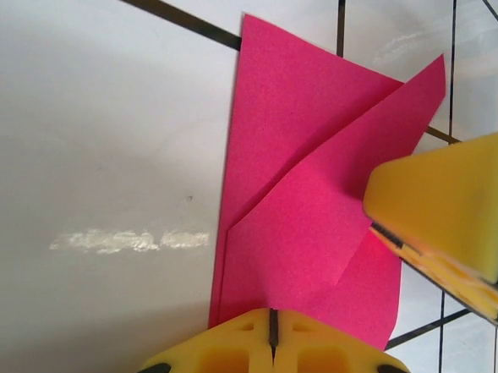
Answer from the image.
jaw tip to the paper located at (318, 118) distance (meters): 0.067
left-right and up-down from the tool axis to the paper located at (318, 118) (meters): 0.015 right; 0.049 up
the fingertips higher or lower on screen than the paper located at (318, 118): lower
